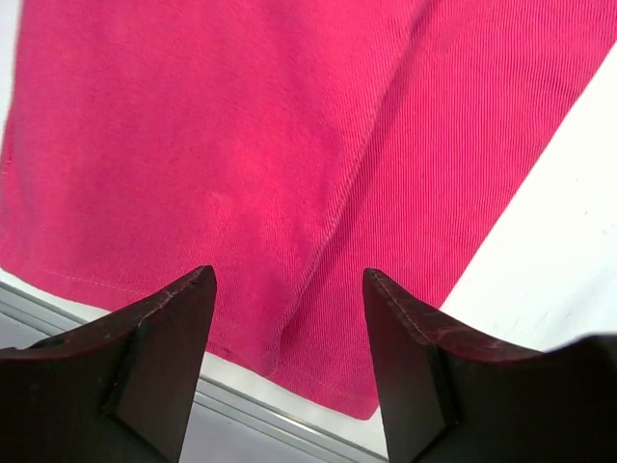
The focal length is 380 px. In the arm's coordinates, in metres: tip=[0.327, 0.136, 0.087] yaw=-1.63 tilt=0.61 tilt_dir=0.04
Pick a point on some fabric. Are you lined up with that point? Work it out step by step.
Fabric: pixel (170, 149)
Where the gripper would land if lowered straight down: (299, 239)
Offset right in the image ≈ -0.073 m
Offset up in the image ≈ 0.046 m
Image right, in the arm's axes = (cos(yaw), sin(yaw)) = (cos(-1.63), sin(-1.63)) = (-0.059, -0.998)
Image up, in the arm's axes = (-sin(yaw), cos(yaw)) = (0.998, -0.059)
Move = offset right * image right + offset up * image up = -0.073 * (-0.059, -0.998) + 0.046 * (0.998, -0.059) = (0.050, 0.070) m
Goal = tip + move = (0.327, 0.136) + (0.050, 0.070) = (0.377, 0.206) m
Distance to move = sqrt(0.050^2 + 0.070^2) = 0.086 m
Lined up (within 0.02 m)? 0.086 >= 0.02, so no
